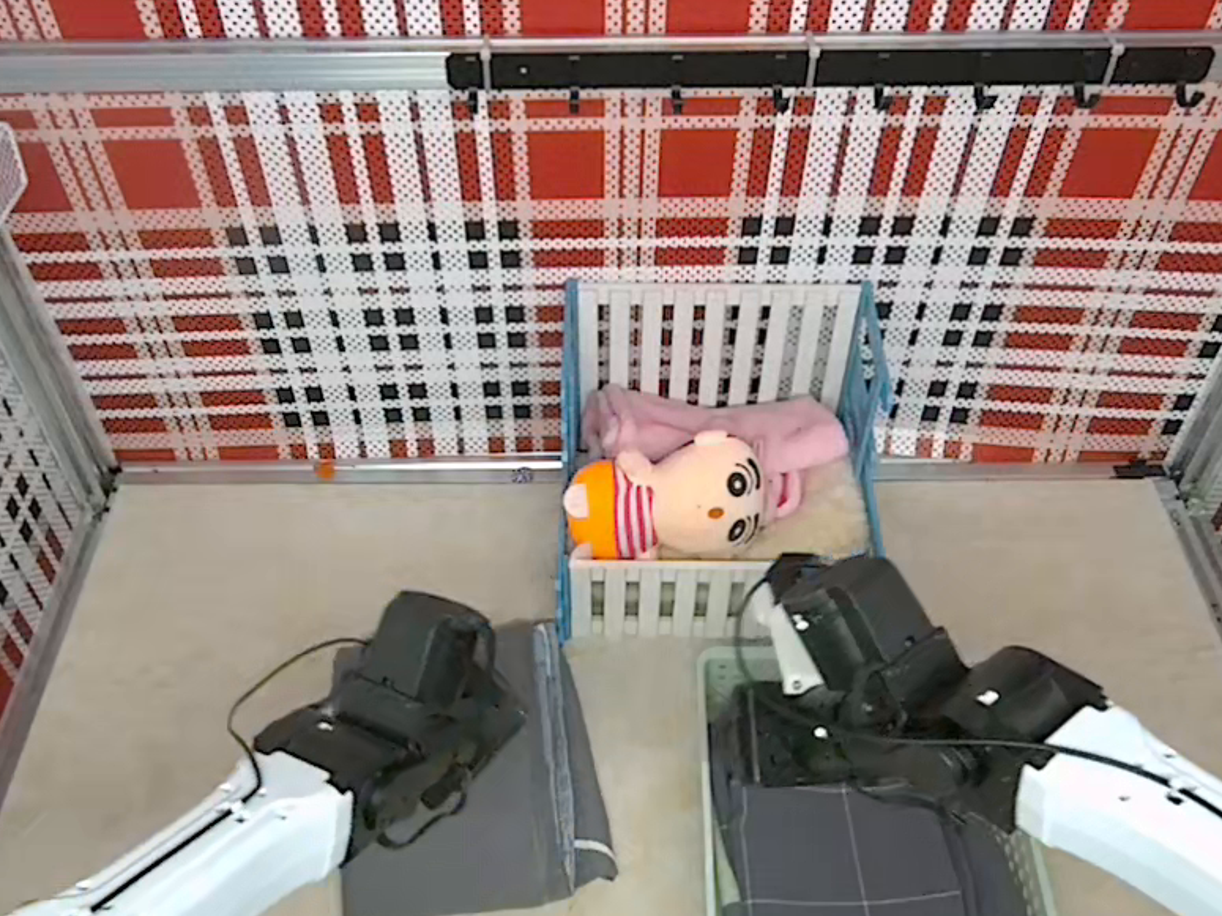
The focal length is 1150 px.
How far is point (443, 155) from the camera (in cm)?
100.3
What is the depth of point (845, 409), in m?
1.197
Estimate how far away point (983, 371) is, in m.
1.210
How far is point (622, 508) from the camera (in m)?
1.013
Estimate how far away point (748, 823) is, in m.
0.905
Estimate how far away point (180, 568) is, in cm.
117.3
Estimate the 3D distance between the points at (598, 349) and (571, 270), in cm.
9.0
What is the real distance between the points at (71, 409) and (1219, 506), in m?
1.206
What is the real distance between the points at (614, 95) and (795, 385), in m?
0.359
